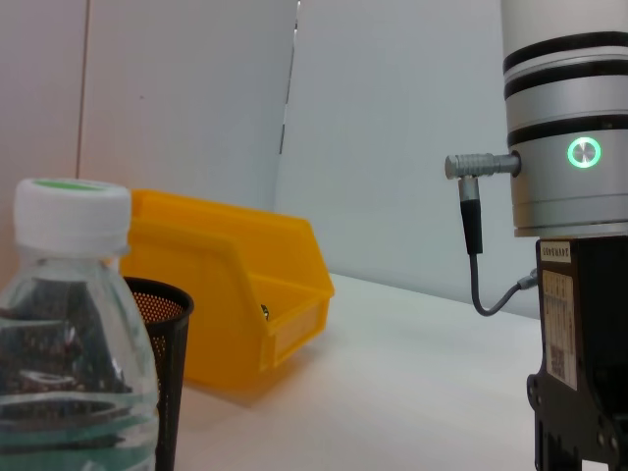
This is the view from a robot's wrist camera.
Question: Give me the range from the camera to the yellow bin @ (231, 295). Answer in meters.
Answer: 0.425

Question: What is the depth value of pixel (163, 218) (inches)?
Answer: 23.0

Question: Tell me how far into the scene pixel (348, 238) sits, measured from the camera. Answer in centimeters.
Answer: 86.9

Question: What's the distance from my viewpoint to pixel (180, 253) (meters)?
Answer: 0.437

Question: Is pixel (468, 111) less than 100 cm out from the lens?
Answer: Yes.

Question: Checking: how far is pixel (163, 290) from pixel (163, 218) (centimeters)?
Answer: 25.1

